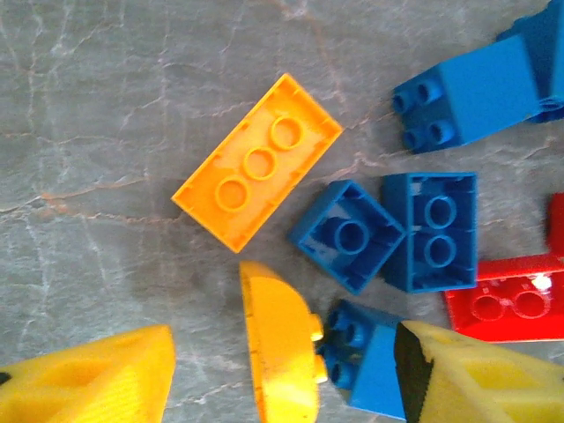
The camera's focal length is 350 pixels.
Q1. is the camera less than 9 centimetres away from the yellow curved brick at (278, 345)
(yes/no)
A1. no

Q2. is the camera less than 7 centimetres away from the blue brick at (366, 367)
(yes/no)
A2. no

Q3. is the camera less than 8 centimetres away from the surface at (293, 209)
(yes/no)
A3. no

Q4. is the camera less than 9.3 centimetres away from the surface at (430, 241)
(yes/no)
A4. no

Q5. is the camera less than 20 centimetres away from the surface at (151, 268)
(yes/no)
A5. yes

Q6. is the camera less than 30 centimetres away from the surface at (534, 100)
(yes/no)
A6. yes

